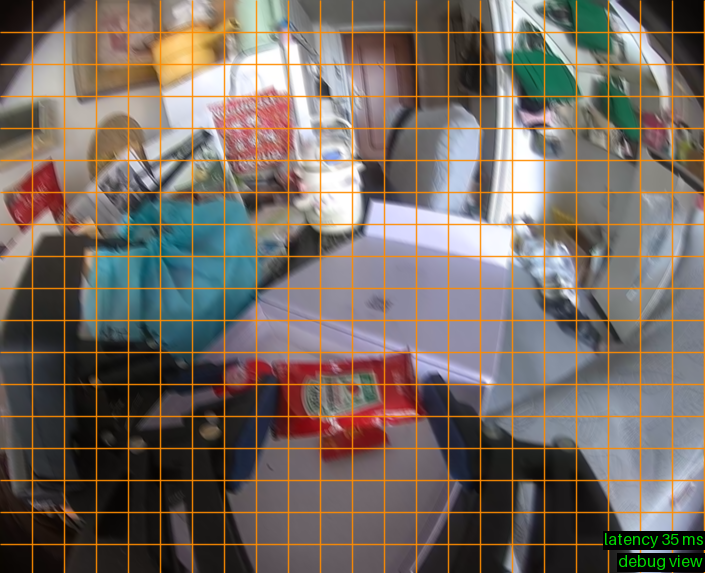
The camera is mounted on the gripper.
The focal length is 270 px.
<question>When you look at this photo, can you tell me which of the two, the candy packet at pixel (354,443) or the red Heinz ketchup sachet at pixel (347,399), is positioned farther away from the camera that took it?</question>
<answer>The candy packet.</answer>
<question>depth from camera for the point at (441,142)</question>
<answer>0.294 meters.</answer>
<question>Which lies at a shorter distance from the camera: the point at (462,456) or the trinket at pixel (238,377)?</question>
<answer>The point at (462,456).</answer>
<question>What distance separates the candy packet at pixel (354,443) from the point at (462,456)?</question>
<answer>0.139 meters.</answer>
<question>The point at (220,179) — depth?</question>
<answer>0.554 meters.</answer>
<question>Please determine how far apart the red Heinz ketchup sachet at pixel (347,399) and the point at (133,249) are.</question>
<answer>0.210 meters.</answer>
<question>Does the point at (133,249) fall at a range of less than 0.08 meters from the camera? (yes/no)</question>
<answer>No.</answer>
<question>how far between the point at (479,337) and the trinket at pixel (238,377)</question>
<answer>0.184 meters.</answer>
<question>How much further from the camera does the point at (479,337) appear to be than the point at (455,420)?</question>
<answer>0.123 meters.</answer>
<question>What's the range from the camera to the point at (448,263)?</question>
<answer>0.326 meters.</answer>
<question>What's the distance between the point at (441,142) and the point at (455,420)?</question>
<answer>0.342 meters.</answer>
